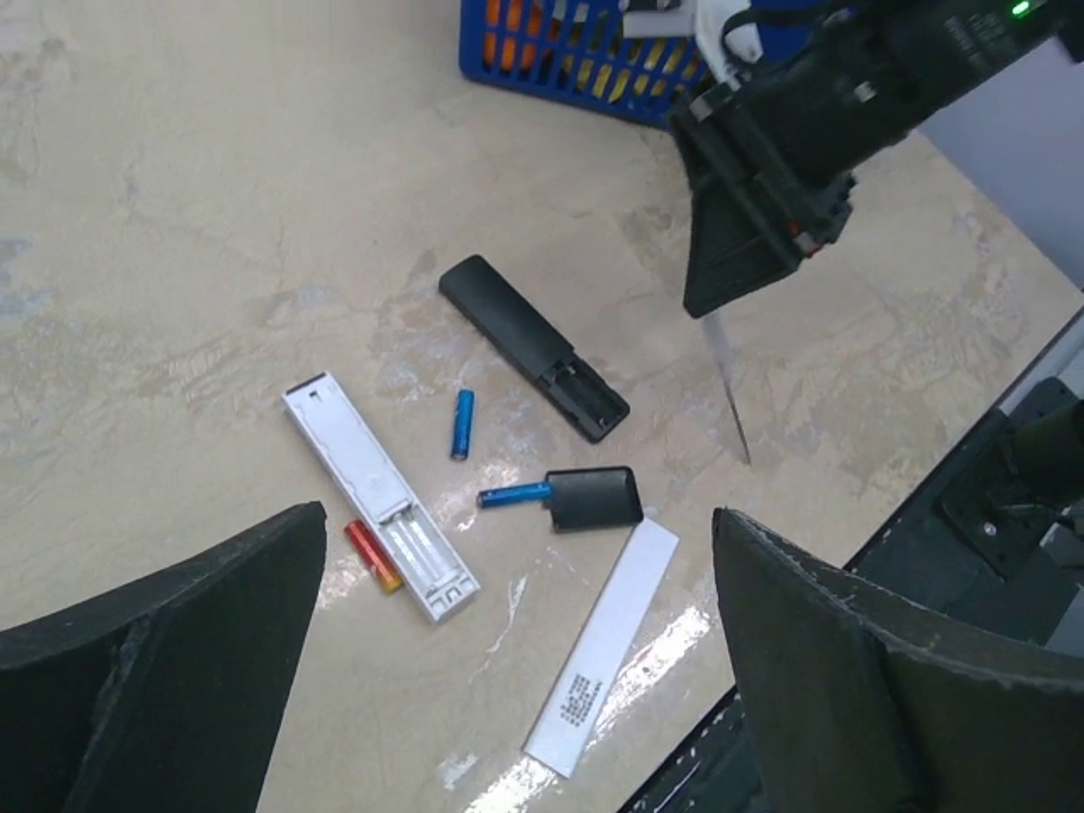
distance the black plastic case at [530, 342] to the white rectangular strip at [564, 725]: 8.9 in
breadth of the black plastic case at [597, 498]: 1.4 in
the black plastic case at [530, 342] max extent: 5.8 in
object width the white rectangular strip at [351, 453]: 1.1 in
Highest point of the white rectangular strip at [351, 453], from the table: 0.9 in
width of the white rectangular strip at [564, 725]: 1.1 in
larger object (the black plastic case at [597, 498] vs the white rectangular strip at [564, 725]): The white rectangular strip
